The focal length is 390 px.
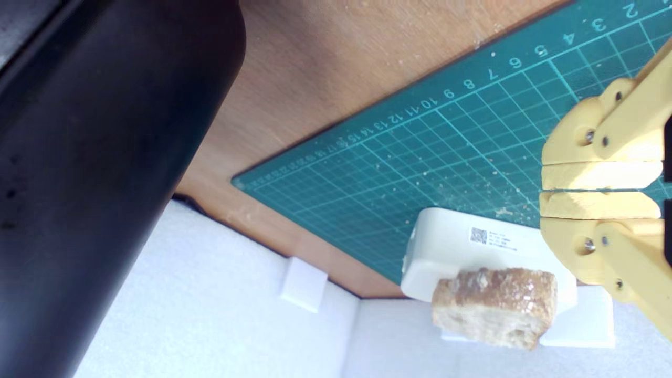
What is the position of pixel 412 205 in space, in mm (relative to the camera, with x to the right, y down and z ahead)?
(86, 6, 378)

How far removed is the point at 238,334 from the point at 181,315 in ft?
0.282

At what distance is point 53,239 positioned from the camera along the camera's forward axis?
0.402 ft

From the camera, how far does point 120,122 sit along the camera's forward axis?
0.468 ft

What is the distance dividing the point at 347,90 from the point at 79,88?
0.183 meters

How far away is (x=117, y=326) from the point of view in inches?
18.24

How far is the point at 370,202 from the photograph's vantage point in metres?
0.398

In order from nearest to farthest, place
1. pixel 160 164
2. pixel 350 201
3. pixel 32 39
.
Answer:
1. pixel 32 39
2. pixel 160 164
3. pixel 350 201

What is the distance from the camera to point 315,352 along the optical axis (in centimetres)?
61.8

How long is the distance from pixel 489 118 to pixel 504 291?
122 mm

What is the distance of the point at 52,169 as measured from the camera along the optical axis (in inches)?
4.80

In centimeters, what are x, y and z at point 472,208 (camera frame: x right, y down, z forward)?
(13.4, 0.9, 35.3)

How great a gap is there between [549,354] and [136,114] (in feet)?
1.545

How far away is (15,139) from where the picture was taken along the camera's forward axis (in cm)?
11.2

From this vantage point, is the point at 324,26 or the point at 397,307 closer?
the point at 324,26

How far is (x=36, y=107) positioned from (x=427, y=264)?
0.305 metres

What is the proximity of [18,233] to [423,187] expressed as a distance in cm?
29.5

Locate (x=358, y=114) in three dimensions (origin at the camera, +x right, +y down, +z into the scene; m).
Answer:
(0.026, -0.064, 0.294)

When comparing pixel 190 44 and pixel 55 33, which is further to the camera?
pixel 190 44

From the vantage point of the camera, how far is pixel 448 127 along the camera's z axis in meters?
0.276

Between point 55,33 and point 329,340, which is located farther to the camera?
point 329,340

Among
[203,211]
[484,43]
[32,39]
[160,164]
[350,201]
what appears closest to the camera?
[32,39]

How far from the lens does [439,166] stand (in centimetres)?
31.6
